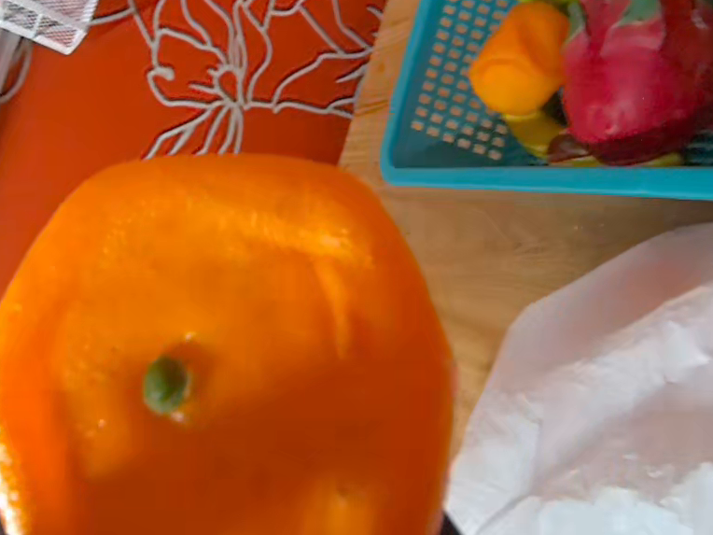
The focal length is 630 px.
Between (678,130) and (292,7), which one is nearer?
(678,130)

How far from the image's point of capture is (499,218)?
54.8cm

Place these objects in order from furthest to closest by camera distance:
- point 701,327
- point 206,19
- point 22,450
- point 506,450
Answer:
point 206,19 → point 506,450 → point 701,327 → point 22,450

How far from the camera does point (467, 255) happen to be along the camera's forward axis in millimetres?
567

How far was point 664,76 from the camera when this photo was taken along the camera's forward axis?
14.18 inches

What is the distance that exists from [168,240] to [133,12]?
0.70m

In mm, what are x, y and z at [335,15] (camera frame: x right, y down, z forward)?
(-30, -317, 814)

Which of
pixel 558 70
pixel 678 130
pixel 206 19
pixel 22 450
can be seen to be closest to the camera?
pixel 22 450

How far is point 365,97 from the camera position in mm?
778

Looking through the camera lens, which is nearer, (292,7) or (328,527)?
(328,527)

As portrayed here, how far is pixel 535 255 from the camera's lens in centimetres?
50.8

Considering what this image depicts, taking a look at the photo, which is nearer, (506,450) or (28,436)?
(28,436)

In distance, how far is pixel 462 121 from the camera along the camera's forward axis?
0.53m

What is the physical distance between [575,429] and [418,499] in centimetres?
20.0

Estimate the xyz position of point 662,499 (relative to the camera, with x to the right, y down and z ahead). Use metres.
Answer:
(0.085, 0.060, 0.220)

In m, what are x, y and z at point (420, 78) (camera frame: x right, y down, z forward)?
(0.049, -0.145, 0.513)

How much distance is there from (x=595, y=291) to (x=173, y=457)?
300mm

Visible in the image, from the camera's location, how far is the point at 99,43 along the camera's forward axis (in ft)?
2.17

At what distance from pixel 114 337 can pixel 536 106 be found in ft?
1.42

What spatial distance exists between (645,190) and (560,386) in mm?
102

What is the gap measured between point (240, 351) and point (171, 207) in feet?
0.06

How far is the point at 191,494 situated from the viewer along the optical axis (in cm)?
7.8

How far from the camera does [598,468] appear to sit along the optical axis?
246 millimetres
